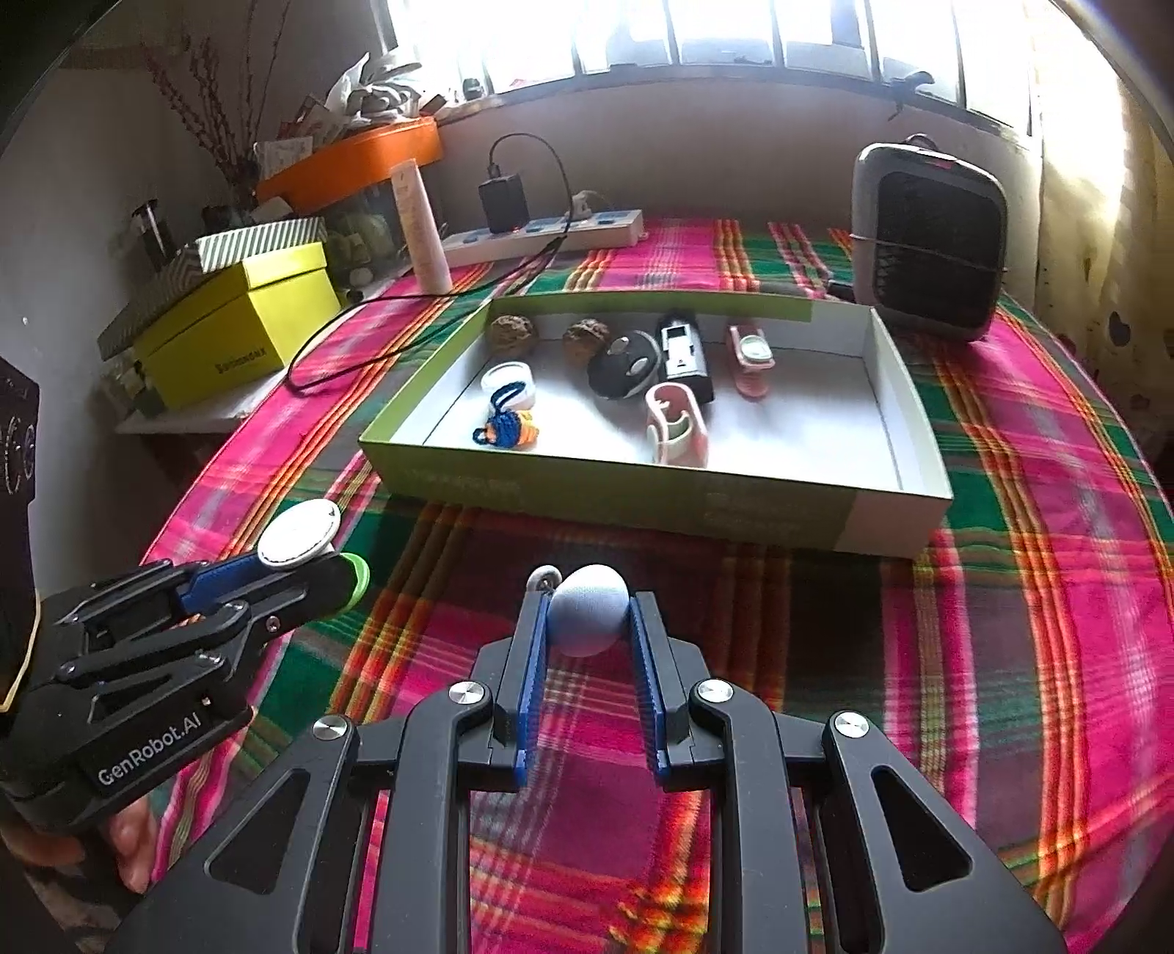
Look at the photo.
Which wording, closer to or farther from, turns 'the small white-grey knob near (589,611) is ___ the lens than the tube near (424,228)' into a correct statement?
closer to
If someone wrongly assumed the tube near (424,228) and the small white-grey knob near (589,611) were equally far from the camera, would they underestimate or overestimate how big the small white-grey knob near (589,611) is compared with the tube near (424,228)?
overestimate
Splitting the image down the middle, would the left piece hold more or less of the orange bin near (360,158) than the right piece?
more
Would panning the wrist camera slightly right bring the yellow box near (235,331) nearer the image centre?
no
